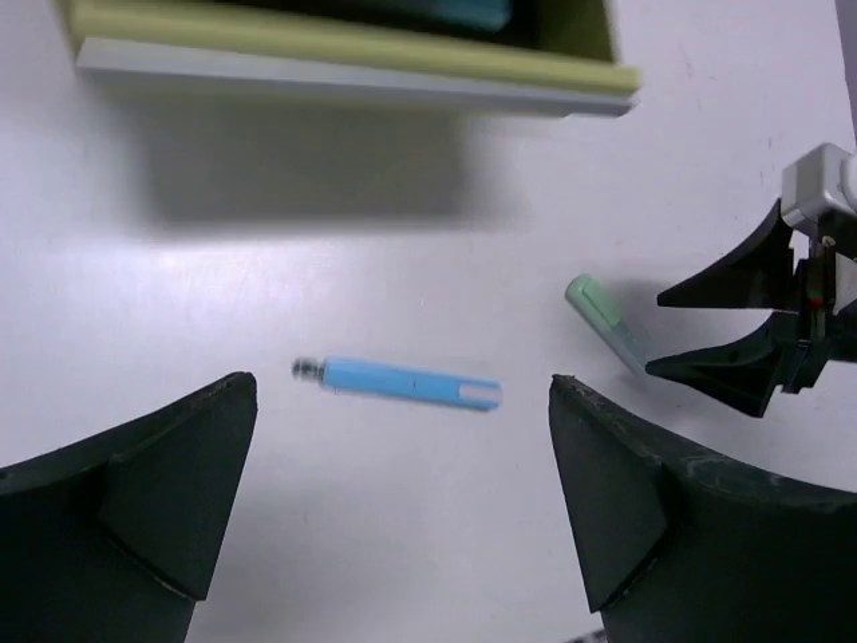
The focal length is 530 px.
**After going 0.06m forward, am I still short of the light blue marker @ (340, 374)?
A. Yes
B. No**
A.

**To get my fingers lined up with the light blue marker @ (340, 374), which way and how far do I move sideways?
A. right: 0.043m
B. left: 0.043m**
B.

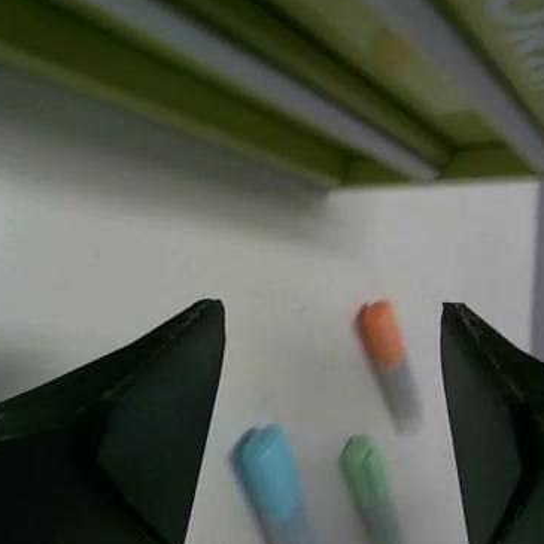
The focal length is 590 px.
**After going 0.079m forward, am I still short of the green marker @ (359, 459)?
A. No
B. Yes**
A.

**To get my fingers lined up with the green marker @ (359, 459), which way and how far do I move sideways?**
right: 0.011m

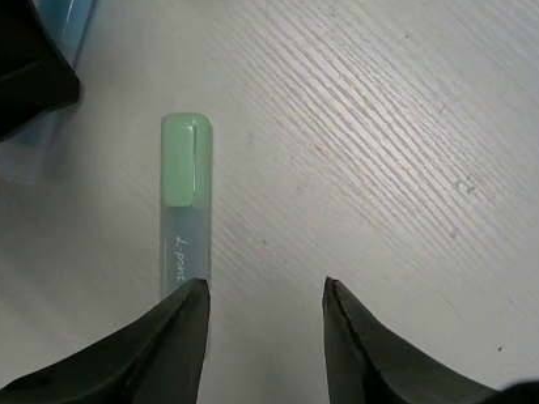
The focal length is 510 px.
**After going 0.06m forward, am I still short of the green marker @ (186, 132)?
A. No
B. Yes**
B.

**To get my fingers lined up with the green marker @ (186, 132), which way and how far do I move sideways?
A. left: 0.041m
B. right: 0.041m**
A.

